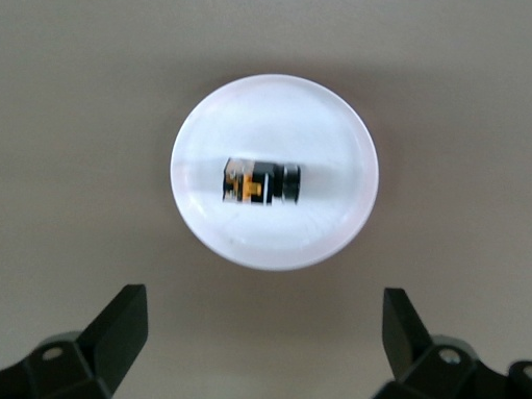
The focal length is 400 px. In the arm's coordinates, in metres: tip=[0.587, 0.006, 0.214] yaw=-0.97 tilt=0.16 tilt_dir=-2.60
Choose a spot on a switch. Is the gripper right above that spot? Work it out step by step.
Switch: pixel (259, 183)
Spot straight below the gripper: (283, 152)
Error right in the picture: about -0.019 m
Error up in the picture: about -0.017 m
Picture right, in the arm's axes = (cos(yaw), sin(yaw)) = (cos(-0.97), sin(-0.97)) = (0.565, -0.825)
Picture up, in the arm's axes = (-sin(yaw), cos(yaw)) = (0.825, 0.565)
Move = error right * picture right + error up * picture up = -0.019 * (0.565, -0.825) + (-0.017) * (0.825, 0.565) = (-0.025, 0.006) m
Target = tip + move = (0.587, 0.006) + (-0.025, 0.006) = (0.562, 0.012) m
Length of the move = sqrt((-0.025)^2 + 0.006^2) = 0.026 m
Lined up (within 0.02 m)? 0.026 >= 0.02, so no
